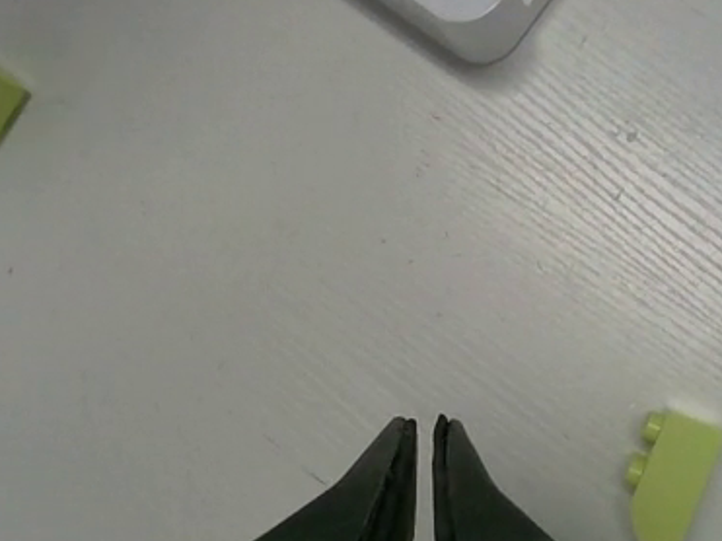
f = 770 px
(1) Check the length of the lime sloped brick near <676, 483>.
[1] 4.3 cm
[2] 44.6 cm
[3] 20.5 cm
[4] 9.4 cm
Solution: 1
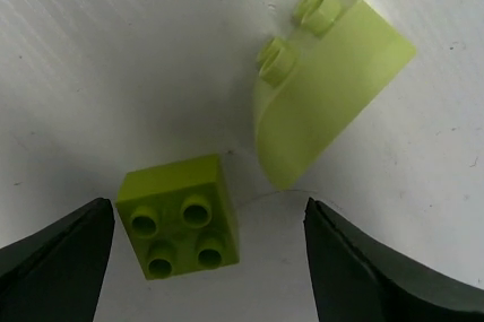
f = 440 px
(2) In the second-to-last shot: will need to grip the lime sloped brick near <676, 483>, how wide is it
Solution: 2.5 cm.
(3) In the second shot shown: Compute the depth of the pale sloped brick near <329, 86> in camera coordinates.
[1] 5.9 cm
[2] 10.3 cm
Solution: 2
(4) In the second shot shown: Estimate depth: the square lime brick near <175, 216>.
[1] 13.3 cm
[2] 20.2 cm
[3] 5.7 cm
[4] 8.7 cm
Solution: 1
